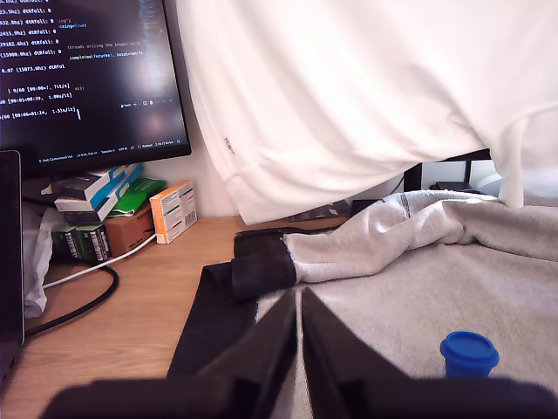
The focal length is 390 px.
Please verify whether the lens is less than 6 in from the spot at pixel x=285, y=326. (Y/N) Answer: Y
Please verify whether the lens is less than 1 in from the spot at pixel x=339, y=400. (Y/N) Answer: N
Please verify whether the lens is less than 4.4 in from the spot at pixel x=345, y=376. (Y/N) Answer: Y
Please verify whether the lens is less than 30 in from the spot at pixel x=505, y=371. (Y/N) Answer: Y
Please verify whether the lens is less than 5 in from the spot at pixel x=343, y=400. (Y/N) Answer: Y
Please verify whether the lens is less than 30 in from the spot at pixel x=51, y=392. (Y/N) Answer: Y
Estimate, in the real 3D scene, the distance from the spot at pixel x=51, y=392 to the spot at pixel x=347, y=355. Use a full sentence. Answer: A string stretched from the spot at pixel x=51, y=392 to the spot at pixel x=347, y=355 would measure 13.5 in.
